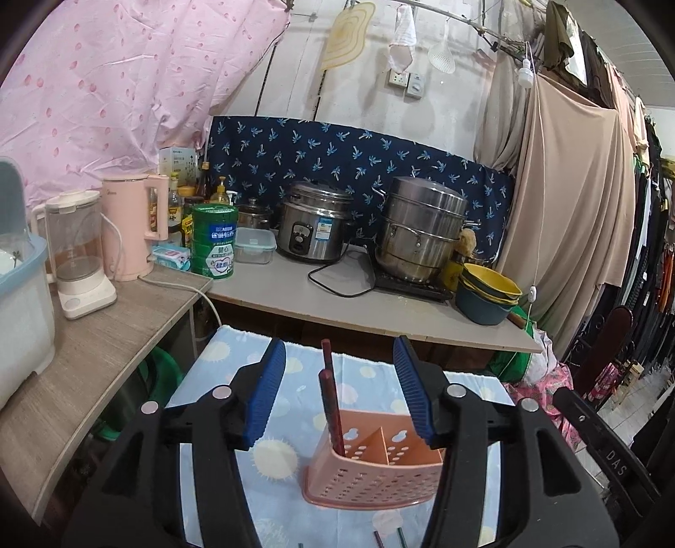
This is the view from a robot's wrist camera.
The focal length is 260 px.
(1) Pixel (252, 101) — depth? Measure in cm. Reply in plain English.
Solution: From the viewpoint of this photo, pixel (252, 101) is 100.1 cm away.
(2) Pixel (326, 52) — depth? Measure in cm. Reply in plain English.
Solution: From the viewpoint of this photo, pixel (326, 52) is 79.0 cm away.
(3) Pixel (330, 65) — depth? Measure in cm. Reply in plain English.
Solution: From the viewpoint of this photo, pixel (330, 65) is 78.1 cm away.
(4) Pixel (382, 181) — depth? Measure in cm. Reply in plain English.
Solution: From the viewpoint of this photo, pixel (382, 181) is 104.6 cm away.
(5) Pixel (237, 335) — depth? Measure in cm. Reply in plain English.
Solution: From the viewpoint of this photo, pixel (237, 335) is 49.3 cm away.
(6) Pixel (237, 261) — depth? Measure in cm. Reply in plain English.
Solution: From the viewpoint of this photo, pixel (237, 261) is 77.0 cm away.
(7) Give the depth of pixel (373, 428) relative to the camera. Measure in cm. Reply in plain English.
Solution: From the lens, pixel (373, 428) is about 24.1 cm away.
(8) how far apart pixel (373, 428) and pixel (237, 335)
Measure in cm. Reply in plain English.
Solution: The distance of pixel (373, 428) from pixel (237, 335) is about 35.2 cm.
